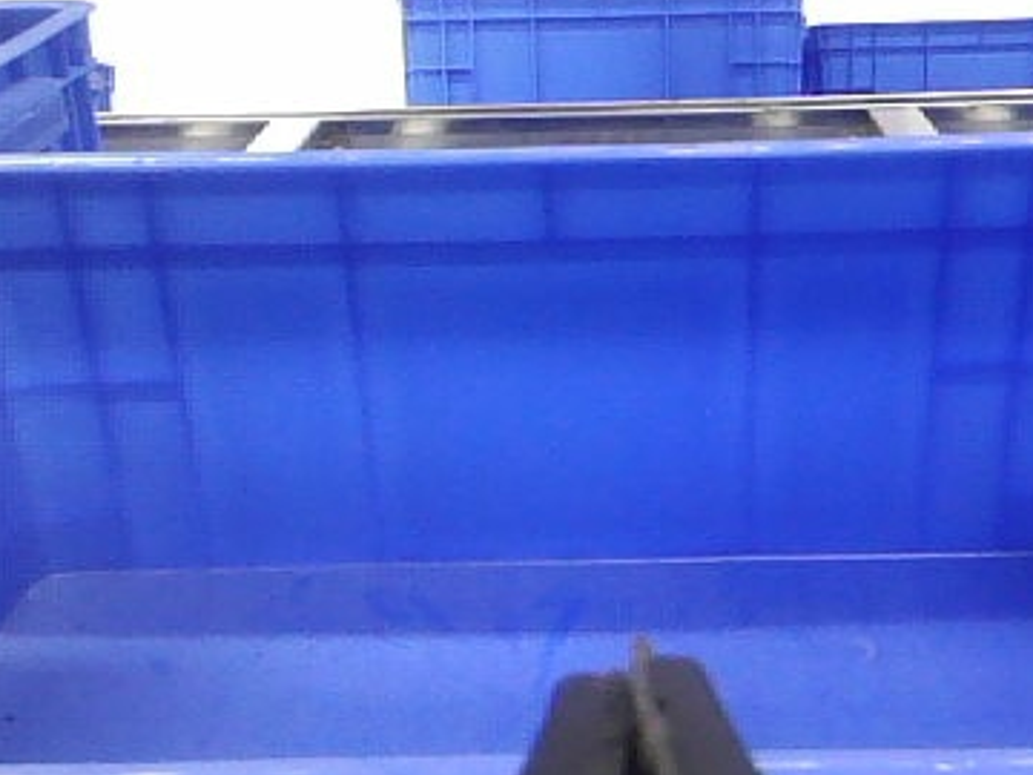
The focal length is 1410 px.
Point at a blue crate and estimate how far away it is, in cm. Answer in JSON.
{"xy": [681, 38], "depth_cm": 149.2}
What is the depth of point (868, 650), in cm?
48.2
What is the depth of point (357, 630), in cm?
49.9
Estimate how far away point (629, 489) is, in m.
0.520
